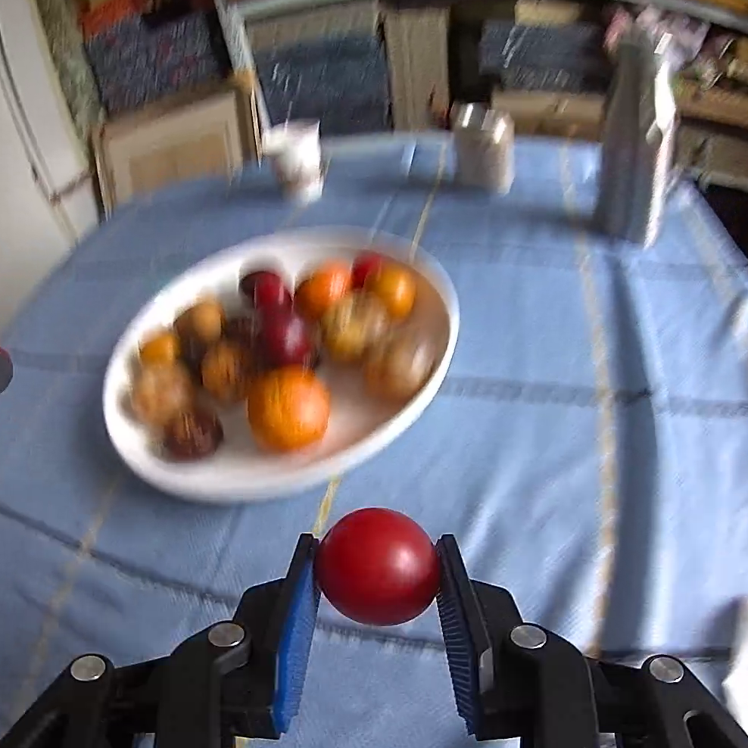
**Question:** If you covered the half of the photo that doesn't show the part of the plate seen at x=218, y=278, which half would stay visible, left or right?
a. right b. left
**Answer:** b.

**Question:** Which vertical rule-of-thirds line is the plate seen at x=218, y=278 farther from: left or right?
a. left b. right
**Answer:** b.

